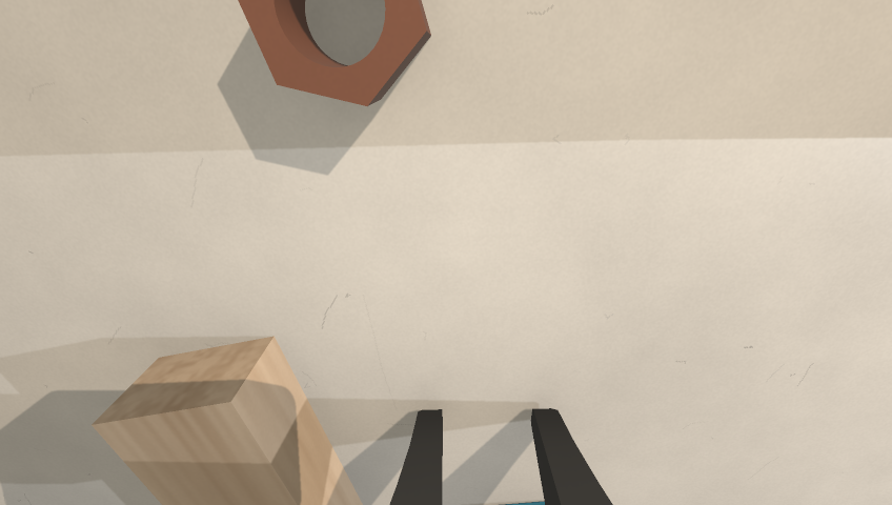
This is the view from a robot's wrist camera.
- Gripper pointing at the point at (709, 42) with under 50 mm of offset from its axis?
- Nope
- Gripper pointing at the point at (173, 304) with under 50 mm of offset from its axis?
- Nope
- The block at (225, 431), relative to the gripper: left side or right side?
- Left, as far as I can tell.
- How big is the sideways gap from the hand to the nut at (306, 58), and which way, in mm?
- Looks like 34 mm to the left.
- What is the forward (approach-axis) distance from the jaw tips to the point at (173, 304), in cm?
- 0.5 cm or so.
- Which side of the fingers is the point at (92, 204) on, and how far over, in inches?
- About 3.6 in to the left.
